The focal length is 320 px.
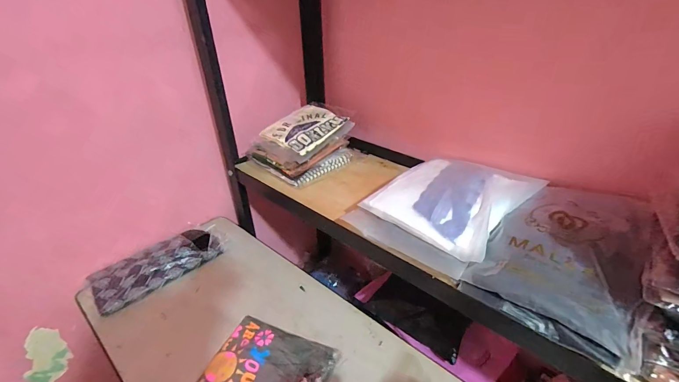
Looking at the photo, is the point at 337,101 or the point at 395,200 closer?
the point at 395,200

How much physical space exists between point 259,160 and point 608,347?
89.2 centimetres

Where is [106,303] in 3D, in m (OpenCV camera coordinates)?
(-0.567, 0.273, 0.785)

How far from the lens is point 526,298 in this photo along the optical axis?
531 millimetres

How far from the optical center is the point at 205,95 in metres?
0.938

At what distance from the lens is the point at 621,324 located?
48.8 cm

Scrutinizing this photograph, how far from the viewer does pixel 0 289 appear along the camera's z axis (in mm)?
723

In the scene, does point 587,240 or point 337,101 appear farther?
point 337,101

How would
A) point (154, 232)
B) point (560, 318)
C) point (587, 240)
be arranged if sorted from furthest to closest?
point (154, 232)
point (587, 240)
point (560, 318)

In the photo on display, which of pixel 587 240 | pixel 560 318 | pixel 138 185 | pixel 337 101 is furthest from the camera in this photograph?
pixel 337 101

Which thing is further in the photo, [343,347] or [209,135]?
[209,135]

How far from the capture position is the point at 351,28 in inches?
39.80

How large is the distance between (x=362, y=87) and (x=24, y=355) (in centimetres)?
119.0

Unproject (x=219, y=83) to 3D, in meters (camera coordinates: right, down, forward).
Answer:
(-0.315, -0.283, 0.850)

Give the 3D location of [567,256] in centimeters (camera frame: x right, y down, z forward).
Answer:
(39.3, 11.2, 55.7)

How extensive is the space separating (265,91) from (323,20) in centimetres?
28.1

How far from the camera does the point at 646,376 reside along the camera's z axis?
0.466 metres

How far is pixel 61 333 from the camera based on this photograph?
85.7 cm

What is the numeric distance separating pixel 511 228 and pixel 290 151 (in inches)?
22.83

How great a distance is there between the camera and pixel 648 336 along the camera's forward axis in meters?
0.457

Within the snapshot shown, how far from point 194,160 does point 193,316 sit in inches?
18.39

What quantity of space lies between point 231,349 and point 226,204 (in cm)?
56.3

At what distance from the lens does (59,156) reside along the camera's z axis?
2.030 ft
